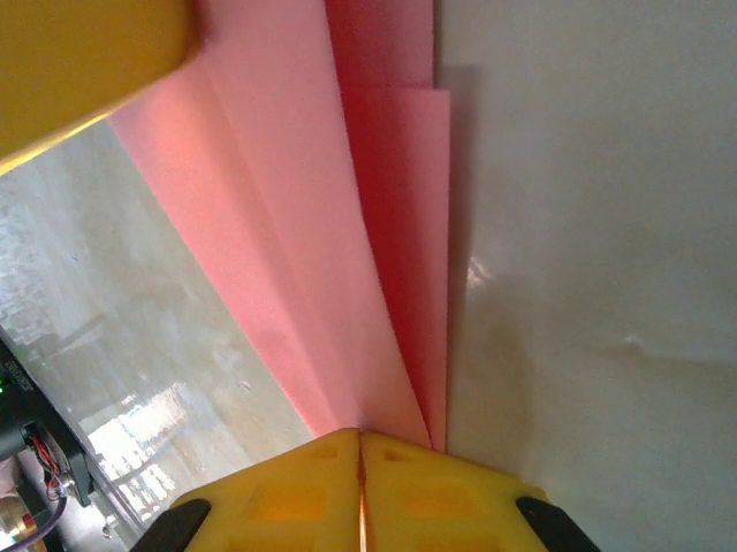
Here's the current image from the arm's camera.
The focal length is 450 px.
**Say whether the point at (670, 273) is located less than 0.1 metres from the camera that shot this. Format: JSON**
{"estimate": true}

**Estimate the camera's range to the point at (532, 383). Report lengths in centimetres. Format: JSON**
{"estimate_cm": 6}

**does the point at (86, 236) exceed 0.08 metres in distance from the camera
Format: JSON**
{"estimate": true}

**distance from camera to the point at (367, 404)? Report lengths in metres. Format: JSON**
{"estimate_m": 0.09}

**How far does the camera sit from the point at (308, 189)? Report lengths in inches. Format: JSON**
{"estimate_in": 3}

